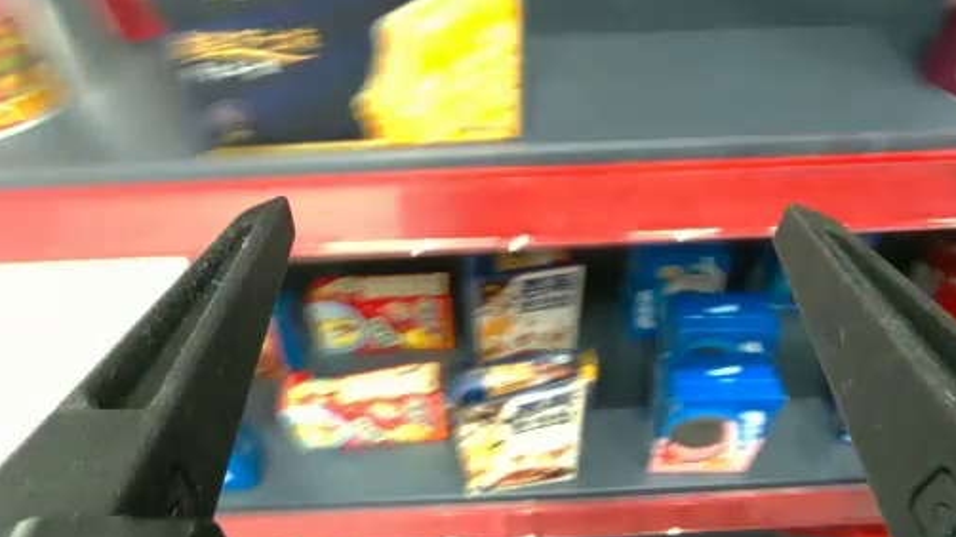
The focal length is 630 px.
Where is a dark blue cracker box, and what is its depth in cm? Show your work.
Pixel: (330, 2)
Edges: (168, 32), (523, 22)
Size in pixels = sqrt((523 - 168)^2 + (32 - 22)^2) = 355 px
Physical size: about 17.0 cm
Distance from the camera = focal length * physical size / size in pixels = 630 * 17.0 / 355 = 30.2 cm
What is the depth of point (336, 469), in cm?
62.0
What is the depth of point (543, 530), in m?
0.637
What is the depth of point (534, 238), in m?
0.354
